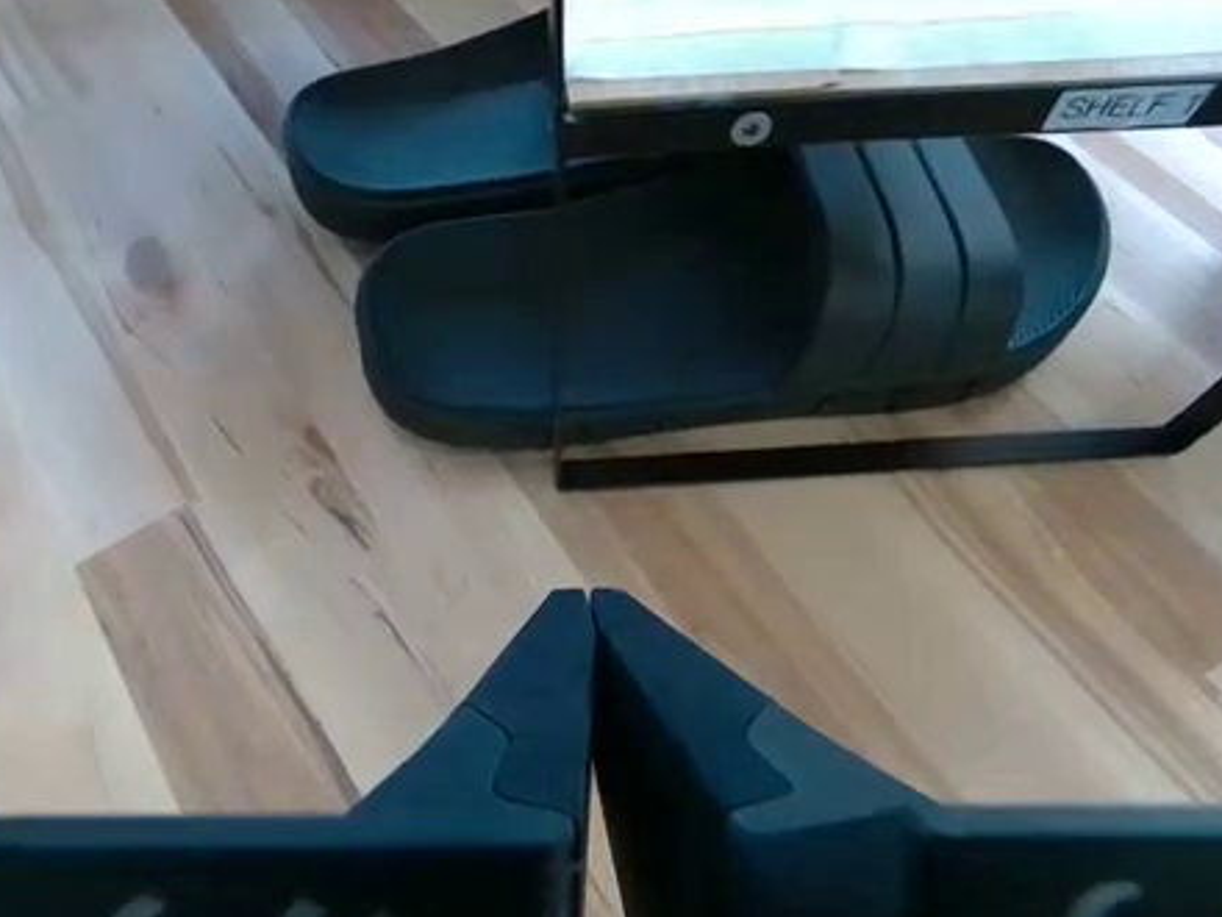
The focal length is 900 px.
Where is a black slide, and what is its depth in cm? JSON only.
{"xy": [842, 276], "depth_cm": 25.7}
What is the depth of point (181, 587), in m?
0.28
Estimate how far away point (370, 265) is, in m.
0.31
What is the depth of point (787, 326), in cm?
28.5
